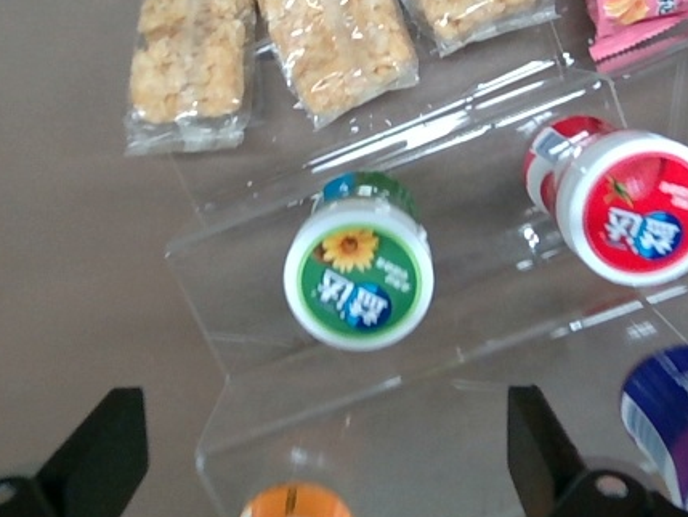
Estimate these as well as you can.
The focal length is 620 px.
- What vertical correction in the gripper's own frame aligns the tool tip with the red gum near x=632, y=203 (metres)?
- Up: 0.037 metres.
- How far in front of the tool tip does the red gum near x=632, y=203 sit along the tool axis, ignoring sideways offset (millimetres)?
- 69 millimetres.
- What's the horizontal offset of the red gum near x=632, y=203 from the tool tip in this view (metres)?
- Right: 0.102 metres.
